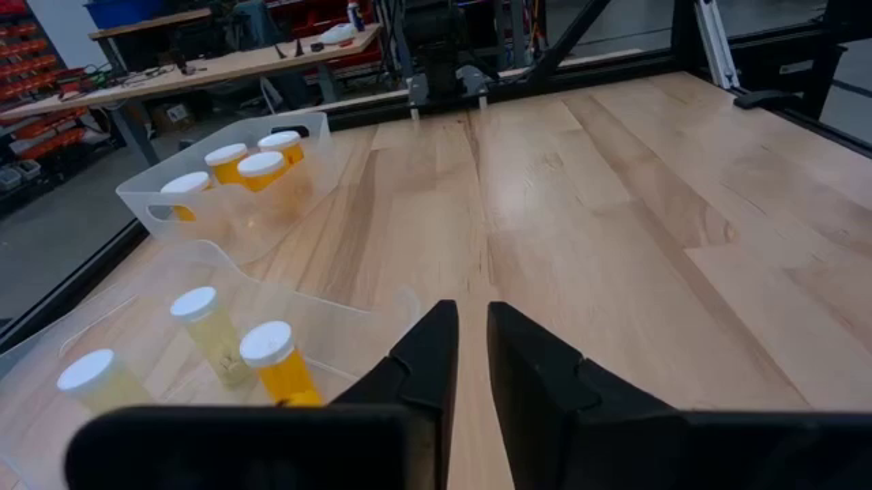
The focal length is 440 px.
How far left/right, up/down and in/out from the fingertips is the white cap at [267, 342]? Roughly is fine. 96 millimeters left, 63 millimeters down and 94 millimeters forward
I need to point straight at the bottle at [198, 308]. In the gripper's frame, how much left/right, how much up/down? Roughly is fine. 152 millimeters left and 64 millimeters down
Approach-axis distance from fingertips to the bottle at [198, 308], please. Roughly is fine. Approx. 133 millimeters
